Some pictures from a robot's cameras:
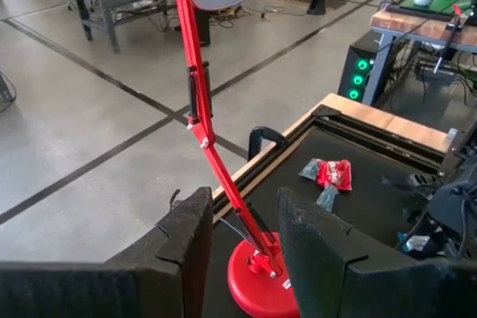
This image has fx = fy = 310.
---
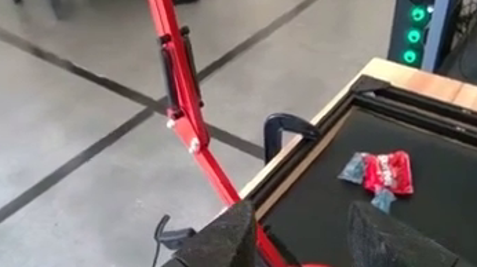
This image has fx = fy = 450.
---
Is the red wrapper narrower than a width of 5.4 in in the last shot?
yes

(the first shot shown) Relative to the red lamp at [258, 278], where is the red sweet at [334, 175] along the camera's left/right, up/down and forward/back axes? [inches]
7 to the right / 6 up / 7 forward

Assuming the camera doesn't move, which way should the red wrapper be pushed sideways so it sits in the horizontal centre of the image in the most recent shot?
left

